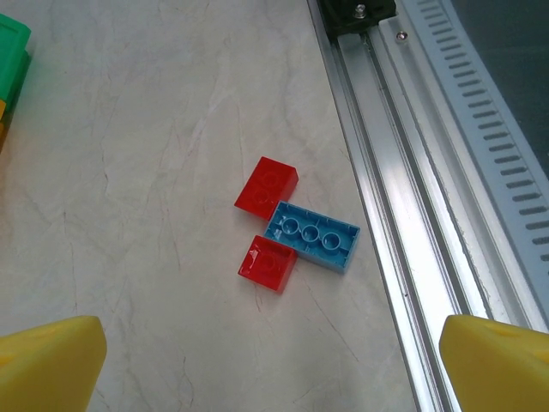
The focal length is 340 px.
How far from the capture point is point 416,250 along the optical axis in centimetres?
24.4

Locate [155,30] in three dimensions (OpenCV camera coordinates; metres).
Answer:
(-0.142, -0.220, 0.415)

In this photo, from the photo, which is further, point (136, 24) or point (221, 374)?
point (136, 24)

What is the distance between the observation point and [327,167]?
0.285 meters

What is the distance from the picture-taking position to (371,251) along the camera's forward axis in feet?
0.820

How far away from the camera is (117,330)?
270mm

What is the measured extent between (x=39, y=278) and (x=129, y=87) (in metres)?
0.223

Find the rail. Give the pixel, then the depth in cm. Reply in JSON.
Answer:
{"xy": [412, 197], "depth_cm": 26.0}

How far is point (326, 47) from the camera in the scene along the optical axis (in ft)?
1.120

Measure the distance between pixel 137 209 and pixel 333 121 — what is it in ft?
0.647

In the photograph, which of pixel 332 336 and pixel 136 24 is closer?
pixel 332 336

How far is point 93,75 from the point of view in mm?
408

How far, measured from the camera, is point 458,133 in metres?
0.271

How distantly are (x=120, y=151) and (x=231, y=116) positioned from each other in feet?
0.399

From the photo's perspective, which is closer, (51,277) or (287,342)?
(287,342)

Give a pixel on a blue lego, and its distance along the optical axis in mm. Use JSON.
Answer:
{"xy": [311, 236], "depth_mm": 247}

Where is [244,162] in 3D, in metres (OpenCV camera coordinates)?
(-0.022, -0.040, 0.307)

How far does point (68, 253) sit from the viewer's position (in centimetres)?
31.1

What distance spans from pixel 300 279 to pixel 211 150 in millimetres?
150
